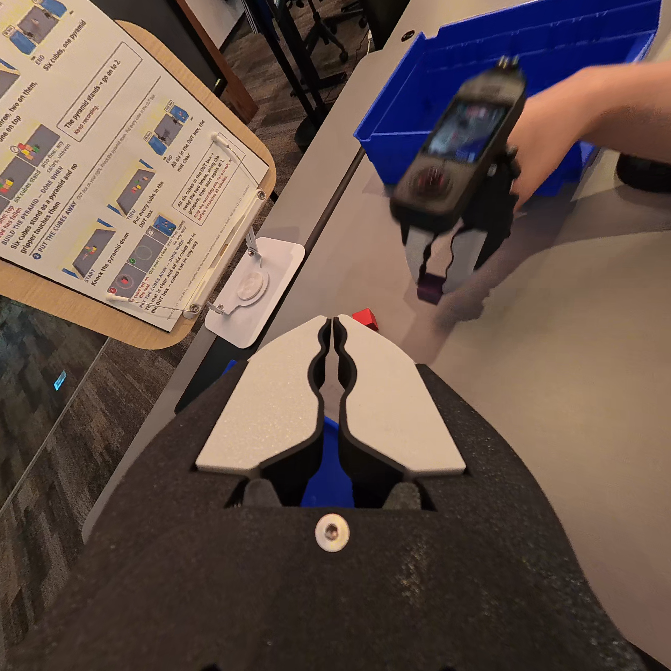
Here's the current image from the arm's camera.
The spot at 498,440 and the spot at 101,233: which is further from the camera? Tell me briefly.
The spot at 101,233 is deeper.
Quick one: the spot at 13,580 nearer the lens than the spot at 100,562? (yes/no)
No
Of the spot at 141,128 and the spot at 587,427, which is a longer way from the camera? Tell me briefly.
The spot at 141,128 is deeper.
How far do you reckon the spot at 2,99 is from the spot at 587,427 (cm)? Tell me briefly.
Close to 64.6 cm.
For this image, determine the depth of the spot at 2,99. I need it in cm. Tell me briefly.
Roughly 27.7 cm.
